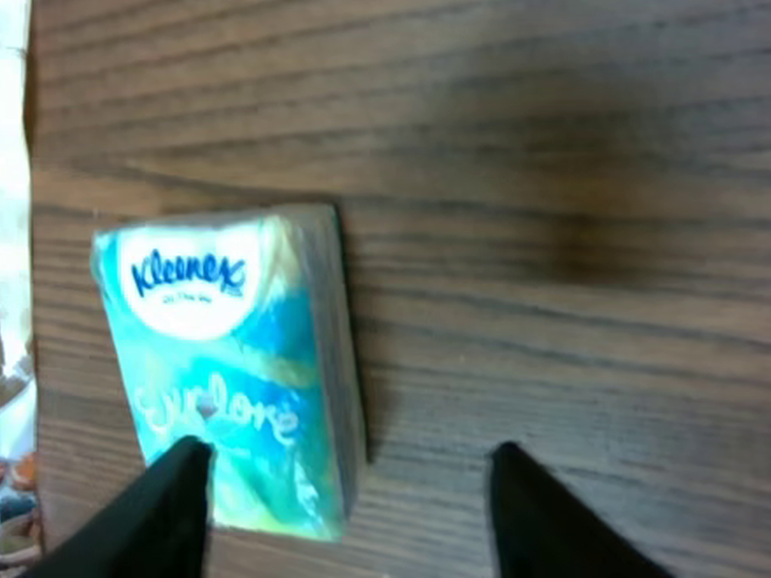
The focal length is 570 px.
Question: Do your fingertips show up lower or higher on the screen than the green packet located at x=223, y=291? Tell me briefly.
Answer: The fingertips are lower in the image.

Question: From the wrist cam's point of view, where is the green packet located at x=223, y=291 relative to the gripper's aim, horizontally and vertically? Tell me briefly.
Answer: Roughly 0.03 meters to the left and 0.02 meters up.

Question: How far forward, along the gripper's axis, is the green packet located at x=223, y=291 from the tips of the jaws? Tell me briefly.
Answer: The green packet located at x=223, y=291: 0.03 meters.

